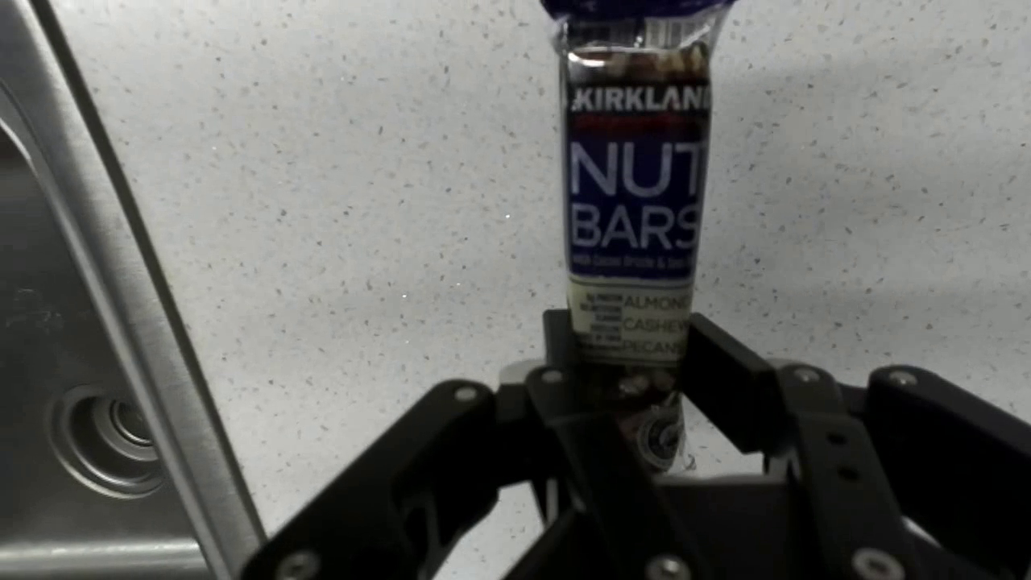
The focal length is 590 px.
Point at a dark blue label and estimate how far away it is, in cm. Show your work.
Pixel: (639, 143)
Opposite edges: (634, 278), (638, 85)
Apparent span = √((638 - 634)² + (278 - 85)²) = 193 px
True span ≈ 4.2 cm
Depth = focal length · true span / apparent span = 590 · 4.2 / 193 = 12.8 cm
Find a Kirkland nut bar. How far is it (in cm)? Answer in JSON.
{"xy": [635, 45], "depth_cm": 11.8}
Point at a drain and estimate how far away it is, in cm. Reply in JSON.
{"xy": [98, 428], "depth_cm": 35.0}
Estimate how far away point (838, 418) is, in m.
0.10
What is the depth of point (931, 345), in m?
0.27
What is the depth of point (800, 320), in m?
0.27
